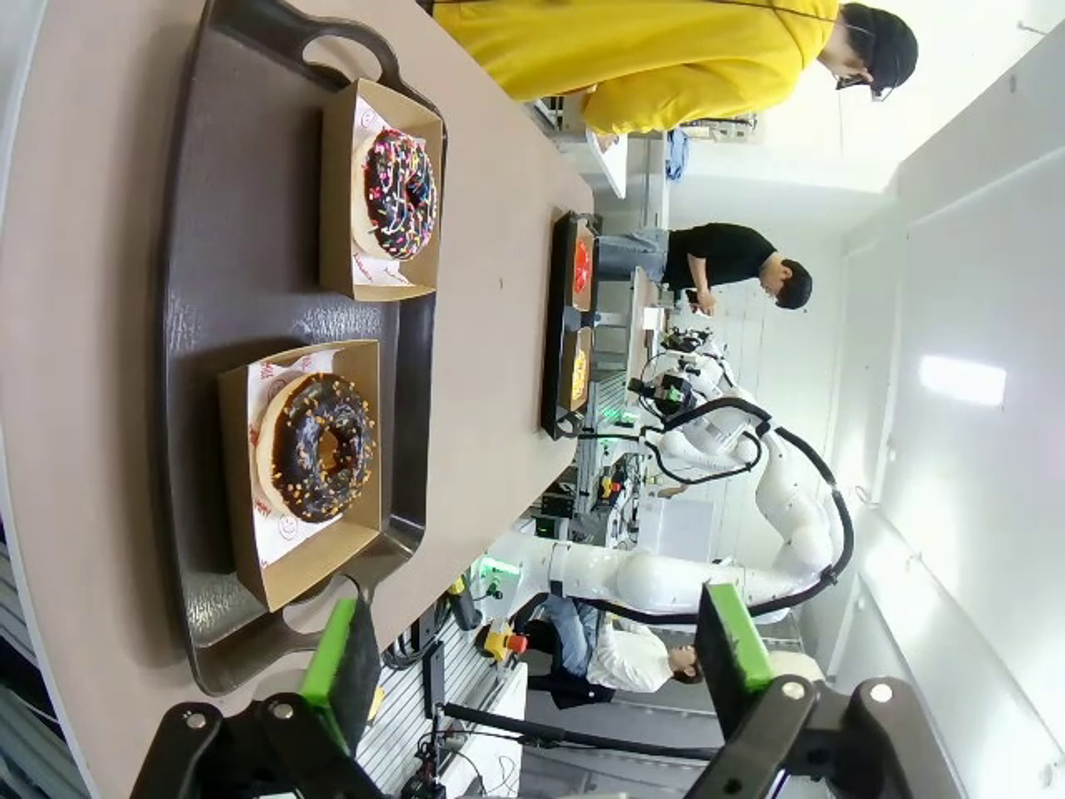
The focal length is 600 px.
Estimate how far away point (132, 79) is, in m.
0.21
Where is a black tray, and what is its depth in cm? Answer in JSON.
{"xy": [242, 298], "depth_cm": 31.1}
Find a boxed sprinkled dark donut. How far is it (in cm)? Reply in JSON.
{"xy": [383, 140], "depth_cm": 37.7}
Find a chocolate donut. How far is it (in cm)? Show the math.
Position in the image: (312, 481)
Endpoints: (315, 373), (315, 521)
Size in the image = 521 - 373 = 148 px
True size ≈ 9.0 cm
Distance = focal length * true size / size in the image = 600 * 9.0 / 148 = 36.5 cm
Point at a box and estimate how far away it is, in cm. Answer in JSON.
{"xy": [323, 550], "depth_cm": 38.3}
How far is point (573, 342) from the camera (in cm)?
100.4
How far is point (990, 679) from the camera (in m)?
1.93
